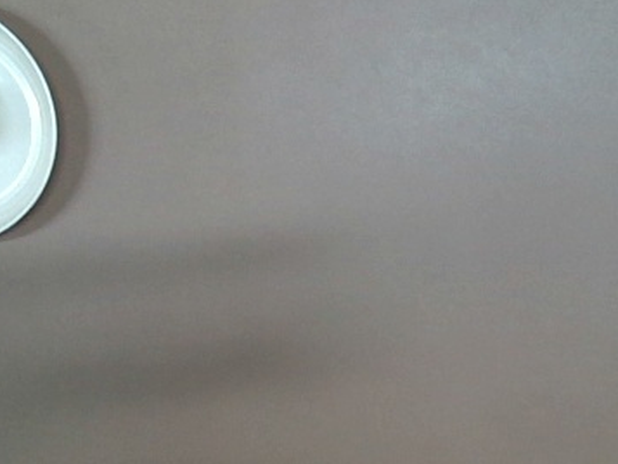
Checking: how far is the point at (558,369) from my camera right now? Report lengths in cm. Roughly 57.6 cm from the viewpoint.
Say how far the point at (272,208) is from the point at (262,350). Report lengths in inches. Just about 5.0 in.
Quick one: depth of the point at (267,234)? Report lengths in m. About 0.579 m.
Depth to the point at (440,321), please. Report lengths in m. Maybe 0.577 m.
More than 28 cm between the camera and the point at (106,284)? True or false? True.
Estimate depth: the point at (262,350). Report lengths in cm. Looks like 59.2 cm.
